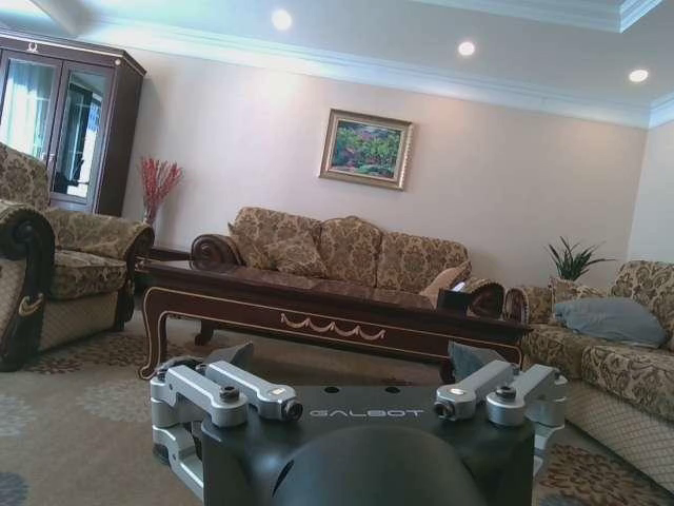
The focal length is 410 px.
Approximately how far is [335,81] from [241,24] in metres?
0.95

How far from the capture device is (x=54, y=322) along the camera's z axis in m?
1.85

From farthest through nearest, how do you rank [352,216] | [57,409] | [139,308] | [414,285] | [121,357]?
[352,216] → [414,285] → [139,308] → [121,357] → [57,409]

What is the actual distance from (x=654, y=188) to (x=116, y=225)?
4335 millimetres

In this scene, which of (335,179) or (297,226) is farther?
(335,179)

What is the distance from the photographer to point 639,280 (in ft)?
8.28

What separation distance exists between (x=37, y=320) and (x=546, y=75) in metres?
4.07

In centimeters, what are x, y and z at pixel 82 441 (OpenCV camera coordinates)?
(-74.9, 55.9, 123.0)

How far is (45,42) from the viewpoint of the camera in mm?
3423

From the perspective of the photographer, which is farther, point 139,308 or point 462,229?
point 462,229

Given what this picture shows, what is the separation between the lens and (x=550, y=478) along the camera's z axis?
1.34 metres

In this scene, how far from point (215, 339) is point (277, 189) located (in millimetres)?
1702

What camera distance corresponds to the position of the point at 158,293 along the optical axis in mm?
1792

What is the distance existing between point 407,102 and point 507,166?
1106 mm

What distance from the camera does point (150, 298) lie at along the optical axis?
179.6 cm

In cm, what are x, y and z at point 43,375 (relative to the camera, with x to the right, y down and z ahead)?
(-116.6, 48.8, 165.6)

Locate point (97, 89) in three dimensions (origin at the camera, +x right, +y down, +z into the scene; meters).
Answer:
(-1.992, -1.414, 3.483)

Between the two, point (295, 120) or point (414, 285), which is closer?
point (414, 285)

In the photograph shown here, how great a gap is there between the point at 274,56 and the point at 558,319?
3.25 m

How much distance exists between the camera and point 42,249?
65.90 inches

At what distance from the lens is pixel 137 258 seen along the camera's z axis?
249.4 centimetres

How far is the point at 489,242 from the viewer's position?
12.626 ft

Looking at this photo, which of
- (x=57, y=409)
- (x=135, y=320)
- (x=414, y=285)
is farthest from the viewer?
(x=414, y=285)
